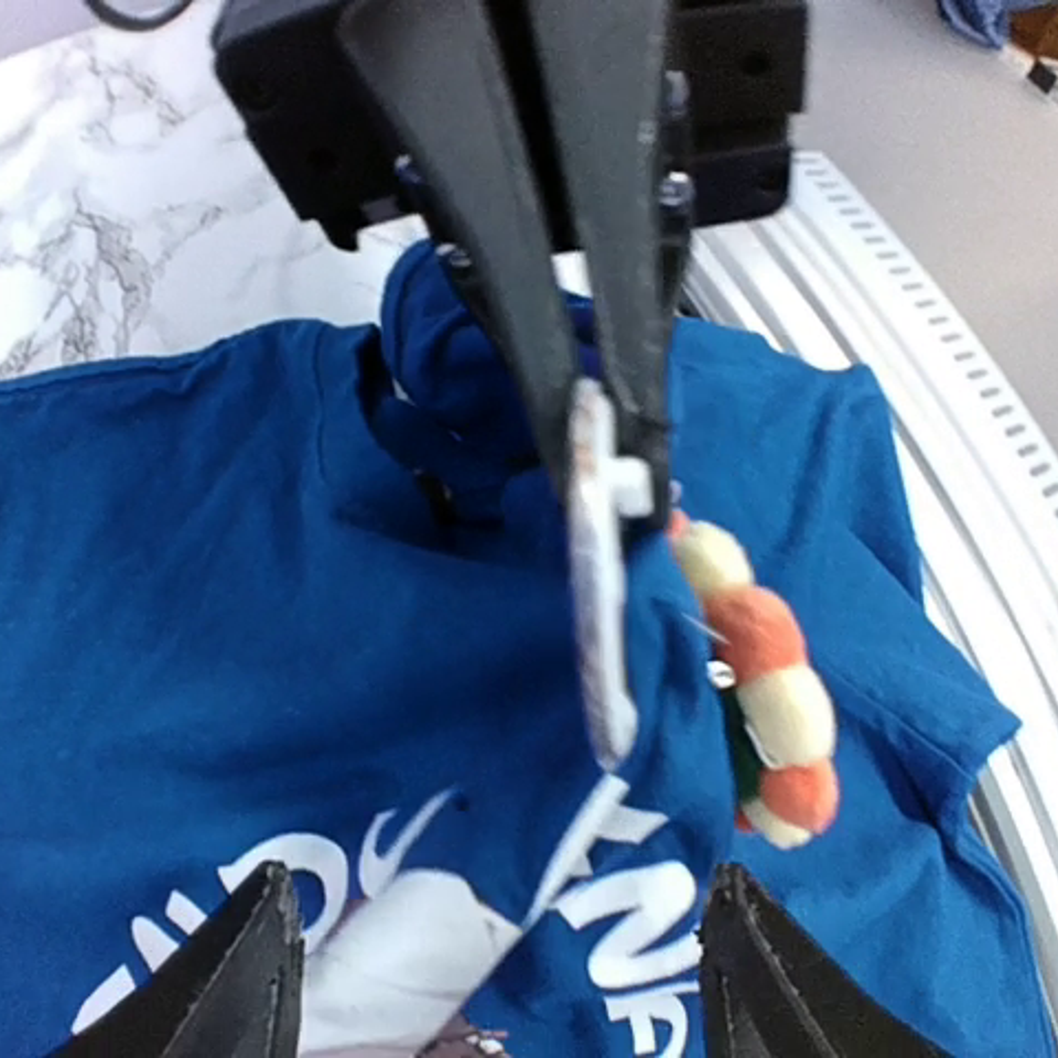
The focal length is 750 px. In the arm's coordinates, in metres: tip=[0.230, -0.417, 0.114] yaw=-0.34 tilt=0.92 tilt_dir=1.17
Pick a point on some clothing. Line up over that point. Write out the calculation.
Clothing: pixel (148, 629)
Spot straight below the gripper: (470, 894)
Error right in the image ≈ -0.096 m
Error up in the image ≈ 0.069 m
Image right, in the arm's axes = (cos(yaw), sin(yaw)) = (cos(-0.34), sin(-0.34)) = (0.943, -0.333)
Image up, in the arm's axes = (-sin(yaw), cos(yaw)) = (0.333, 0.943)
Move = error right × image right + error up × image up = -0.096 × (0.943, -0.333) + 0.069 × (0.333, 0.943) = (-0.068, 0.097) m
Target = tip + move = (0.230, -0.417) + (-0.068, 0.097) = (0.162, -0.320) m
Distance to move = √((-0.068)² + 0.097²) = 0.118 m
Already lined up (within 0.02 m)? 0.118 ≥ 0.02, so no
